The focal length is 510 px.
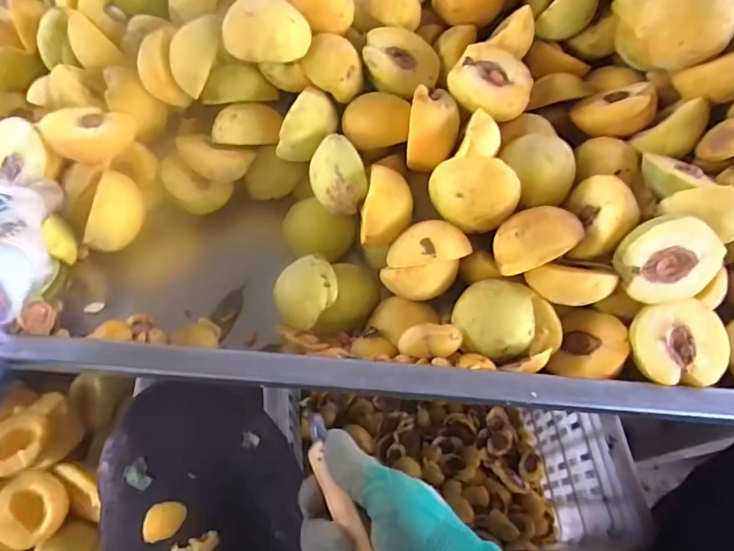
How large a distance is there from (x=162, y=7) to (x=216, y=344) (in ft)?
1.247

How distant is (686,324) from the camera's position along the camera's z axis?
0.371 meters

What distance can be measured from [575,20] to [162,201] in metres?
0.417

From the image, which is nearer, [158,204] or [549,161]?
[549,161]

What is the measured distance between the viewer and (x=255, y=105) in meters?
0.449

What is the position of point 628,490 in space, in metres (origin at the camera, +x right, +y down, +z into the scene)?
(0.256, 0.210, 0.498)

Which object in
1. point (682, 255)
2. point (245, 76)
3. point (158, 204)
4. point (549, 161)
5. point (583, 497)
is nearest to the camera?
point (682, 255)

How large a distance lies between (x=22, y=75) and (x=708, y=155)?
631mm

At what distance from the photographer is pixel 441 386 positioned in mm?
357

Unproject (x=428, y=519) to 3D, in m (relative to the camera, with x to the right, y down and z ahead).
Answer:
(0.034, 0.133, 0.278)

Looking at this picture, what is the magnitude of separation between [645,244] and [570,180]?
0.265ft

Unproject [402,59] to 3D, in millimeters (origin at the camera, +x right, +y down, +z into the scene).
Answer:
(31, -193, 455)

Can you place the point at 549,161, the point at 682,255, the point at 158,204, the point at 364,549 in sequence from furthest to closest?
the point at 158,204 > the point at 549,161 > the point at 682,255 > the point at 364,549

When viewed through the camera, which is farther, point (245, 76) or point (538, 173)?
point (245, 76)

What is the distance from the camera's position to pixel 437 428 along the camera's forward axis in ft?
2.415

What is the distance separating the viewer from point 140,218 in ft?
1.490

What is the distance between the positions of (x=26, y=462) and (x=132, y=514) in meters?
0.201

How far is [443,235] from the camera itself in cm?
38.2

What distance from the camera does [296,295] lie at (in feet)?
1.323

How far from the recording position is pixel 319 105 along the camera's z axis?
0.422 metres

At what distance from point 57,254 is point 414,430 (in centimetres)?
50.2

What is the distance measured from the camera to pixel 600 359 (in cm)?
37.4

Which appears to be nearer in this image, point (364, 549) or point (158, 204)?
point (364, 549)
